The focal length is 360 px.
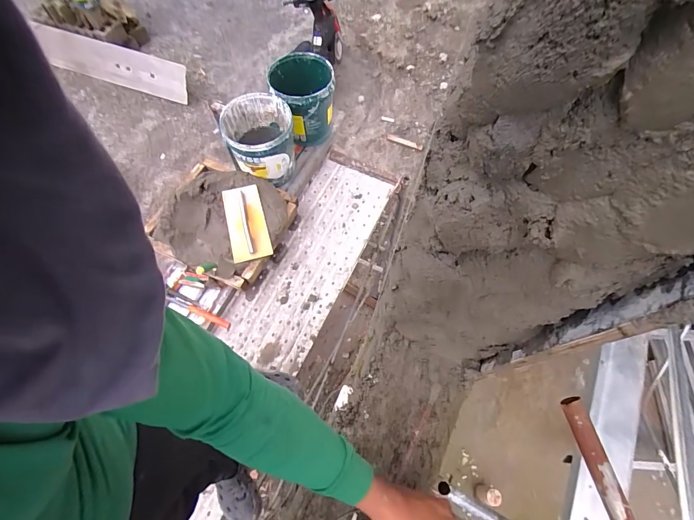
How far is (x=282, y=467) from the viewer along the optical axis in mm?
442

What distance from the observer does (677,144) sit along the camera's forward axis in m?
0.181

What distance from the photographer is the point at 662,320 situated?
0.884 feet

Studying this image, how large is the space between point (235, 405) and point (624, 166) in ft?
1.319

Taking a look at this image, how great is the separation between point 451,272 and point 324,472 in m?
0.289

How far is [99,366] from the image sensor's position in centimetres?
20.2

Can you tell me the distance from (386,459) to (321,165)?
155.7 centimetres

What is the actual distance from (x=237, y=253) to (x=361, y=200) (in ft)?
2.190

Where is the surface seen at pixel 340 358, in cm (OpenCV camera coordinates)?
(-5.2, 77.6, 284.1)

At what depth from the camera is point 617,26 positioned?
150 millimetres

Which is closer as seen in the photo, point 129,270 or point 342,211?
point 129,270

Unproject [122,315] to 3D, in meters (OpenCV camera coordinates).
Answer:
(-0.117, 0.029, 0.189)

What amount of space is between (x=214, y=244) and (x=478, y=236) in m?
1.402

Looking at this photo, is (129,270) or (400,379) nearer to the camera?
(129,270)

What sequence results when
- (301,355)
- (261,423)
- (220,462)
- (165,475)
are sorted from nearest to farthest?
(261,423)
(165,475)
(220,462)
(301,355)

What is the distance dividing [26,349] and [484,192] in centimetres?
30.2

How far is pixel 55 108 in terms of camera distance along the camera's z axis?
8.0 cm

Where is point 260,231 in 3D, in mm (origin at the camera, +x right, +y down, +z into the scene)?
(-361, -119, 1505)

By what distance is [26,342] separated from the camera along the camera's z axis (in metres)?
0.173

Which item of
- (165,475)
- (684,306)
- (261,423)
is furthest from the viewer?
(165,475)

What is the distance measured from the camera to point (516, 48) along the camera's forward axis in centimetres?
18.1

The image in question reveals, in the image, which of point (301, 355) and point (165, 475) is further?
point (301, 355)

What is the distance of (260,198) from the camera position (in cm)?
155.8
